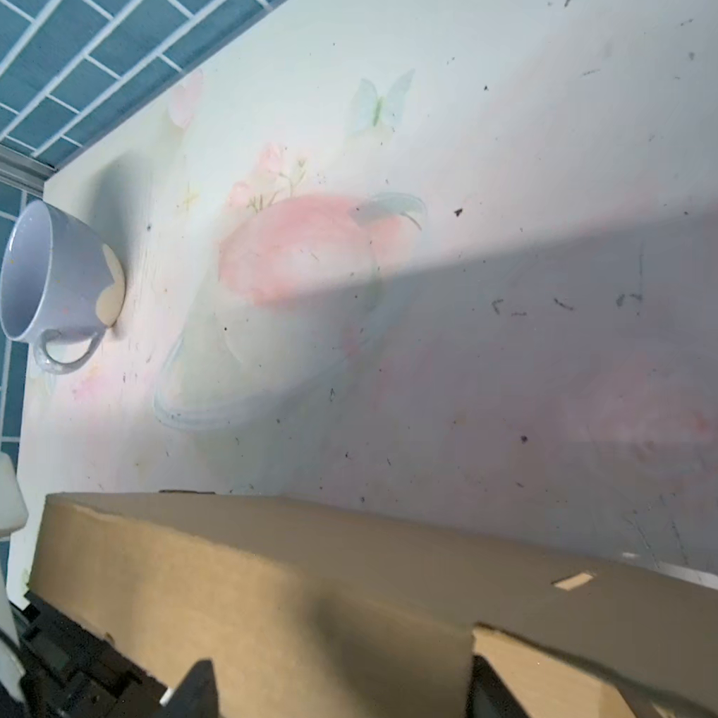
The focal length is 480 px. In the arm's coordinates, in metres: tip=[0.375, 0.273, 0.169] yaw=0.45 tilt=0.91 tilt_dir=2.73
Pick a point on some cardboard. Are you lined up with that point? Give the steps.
Cardboard: at (331, 606)
Going straight down, the gripper lands at: (350, 672)
Gap right in the image ≈ -0.006 m
Gap up in the image ≈ 0.012 m
Image right, in the arm's axes = (cos(yaw), sin(yaw)) = (cos(0.45), sin(0.45)) = (0.900, 0.435)
Image up, in the arm's axes = (-sin(yaw), cos(yaw)) = (-0.435, 0.900)
Move = gap right × image right + gap up × image up = -0.006 × (0.900, 0.435) + 0.012 × (-0.435, 0.900) = (-0.011, 0.008) m
Goal = tip + move = (0.375, 0.273) + (-0.011, 0.008) = (0.364, 0.281) m
Length of the move = √((-0.011)² + 0.008²) = 0.014 m
Lined up (within 0.02 m)? 0.014 < 0.02, so yes
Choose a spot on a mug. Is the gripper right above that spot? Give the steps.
Mug: at (63, 282)
Going straight down, the gripper lands at: (350, 672)
Gap right in the image ≈ -0.352 m
Gap up in the image ≈ 0.207 m
Image right, in the arm's axes = (cos(yaw), sin(yaw)) = (cos(0.45), sin(0.45)) = (0.900, 0.435)
Image up, in the arm's axes = (-sin(yaw), cos(yaw)) = (-0.435, 0.900)
Move = gap right × image right + gap up × image up = -0.352 × (0.900, 0.435) + 0.207 × (-0.435, 0.900) = (-0.407, 0.033) m
Goal = tip + move = (0.375, 0.273) + (-0.407, 0.033) = (-0.032, 0.306) m
Length of the move = √((-0.407)² + 0.033²) = 0.408 m
Lined up (within 0.02 m)? 0.408 ≥ 0.02, so no
